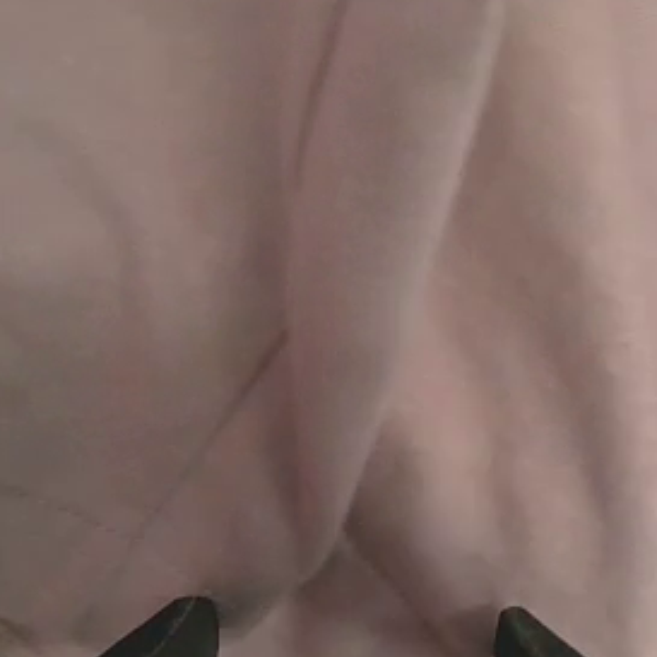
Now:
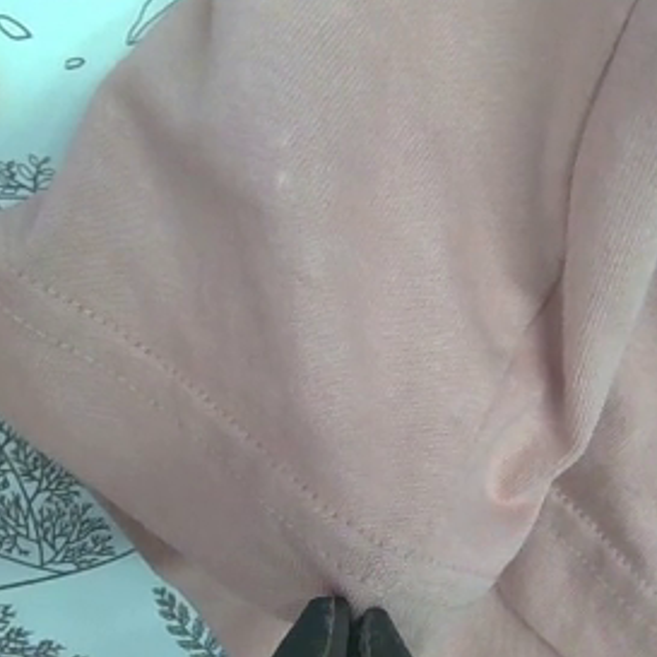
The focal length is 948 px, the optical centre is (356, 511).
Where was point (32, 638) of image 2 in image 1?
out of view
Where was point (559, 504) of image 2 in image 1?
[354, 560]
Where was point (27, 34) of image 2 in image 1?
out of view
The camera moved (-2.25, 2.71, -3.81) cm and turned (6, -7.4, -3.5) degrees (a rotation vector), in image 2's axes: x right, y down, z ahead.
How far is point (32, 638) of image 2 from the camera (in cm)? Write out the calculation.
In image 1: out of view, so can't triangulate
Depth by eye ≈ 20.4 cm
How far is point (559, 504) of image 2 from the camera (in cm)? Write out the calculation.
In image 1: (354, 560)
Lens distortion: small
With the camera's turn undone = (354, 560) rotated by (-6, 7.4, 3.5) degrees = (472, 665)
Shift in y = 665 - 504 = 161 px
Pixels from centre = 665 - 511 = 154 px
Depth = (focal length × move down - pixels from centre × move ahead) / shift = (948 × 2.71 - 154 × (-3.81)) / 161 = (2569.08 - (-586.74)) / 161 = 3155.82 / 161 = 19.6 cm
